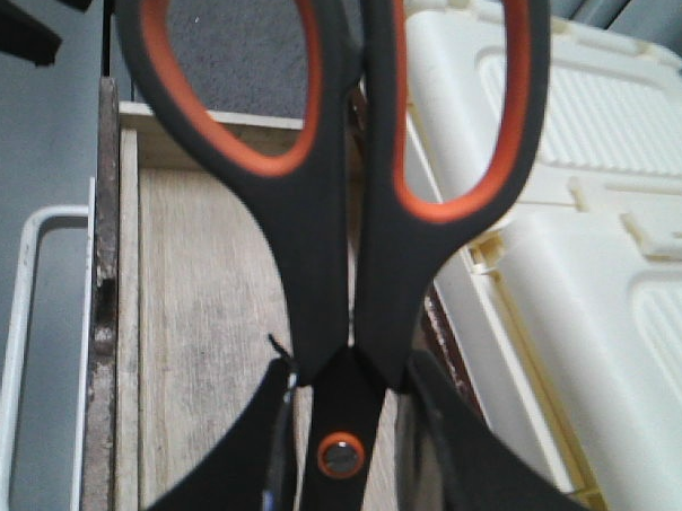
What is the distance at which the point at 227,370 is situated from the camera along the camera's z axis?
0.314 meters

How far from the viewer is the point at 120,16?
90 millimetres

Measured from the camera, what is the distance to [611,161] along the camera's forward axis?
1.089 ft

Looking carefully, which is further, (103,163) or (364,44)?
(103,163)

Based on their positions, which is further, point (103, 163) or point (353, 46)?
point (103, 163)

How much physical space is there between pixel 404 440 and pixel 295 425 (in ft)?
0.067

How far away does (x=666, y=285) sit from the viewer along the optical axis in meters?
0.272

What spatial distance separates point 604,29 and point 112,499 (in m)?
0.802

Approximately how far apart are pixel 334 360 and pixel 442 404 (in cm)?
2.5

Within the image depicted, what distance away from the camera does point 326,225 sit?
99 millimetres

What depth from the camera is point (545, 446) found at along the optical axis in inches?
8.76

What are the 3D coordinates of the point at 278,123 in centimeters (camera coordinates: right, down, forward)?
(-4.3, -9.2, 38.2)

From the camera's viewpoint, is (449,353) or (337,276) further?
(449,353)

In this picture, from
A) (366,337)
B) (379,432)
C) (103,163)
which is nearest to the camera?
(366,337)

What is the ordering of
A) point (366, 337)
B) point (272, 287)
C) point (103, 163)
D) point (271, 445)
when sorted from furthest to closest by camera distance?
point (272, 287), point (103, 163), point (366, 337), point (271, 445)

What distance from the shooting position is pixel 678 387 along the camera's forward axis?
9.09 inches

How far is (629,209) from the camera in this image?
1.004 ft

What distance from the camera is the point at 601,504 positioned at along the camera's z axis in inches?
8.47

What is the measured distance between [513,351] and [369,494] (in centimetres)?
12.1

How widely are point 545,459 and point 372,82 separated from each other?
0.595ft

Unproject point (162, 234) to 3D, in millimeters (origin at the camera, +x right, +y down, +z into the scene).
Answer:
(-114, -14, 353)

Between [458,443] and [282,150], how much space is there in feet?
1.099

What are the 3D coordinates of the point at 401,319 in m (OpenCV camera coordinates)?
(0.012, 0.012, 0.106)
